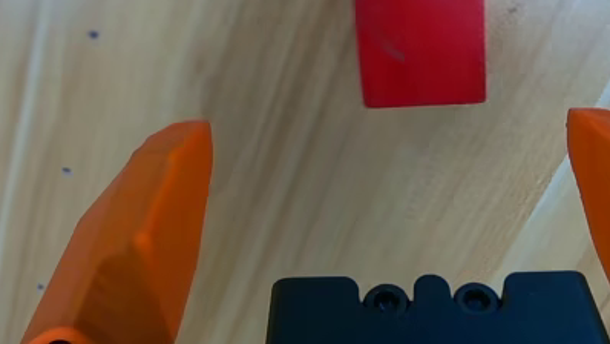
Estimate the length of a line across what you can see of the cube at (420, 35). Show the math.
Real size: about 3.9 cm
Edges: (358, 38), (485, 32)
Size in the image = sqrt((485 - 358)^2 + (38 - 32)^2) = 127 px
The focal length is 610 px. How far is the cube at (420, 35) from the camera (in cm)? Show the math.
Depth = focal length * real size / size in the image = 610 * 3.9 / 127 = 18.7 cm
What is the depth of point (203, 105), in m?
0.251
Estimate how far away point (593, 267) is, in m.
0.249
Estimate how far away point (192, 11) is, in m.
0.239
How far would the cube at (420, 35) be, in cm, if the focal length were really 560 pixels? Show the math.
Depth = focal length * real size / size in the image = 560 * 3.9 / 127 = 17.2 cm
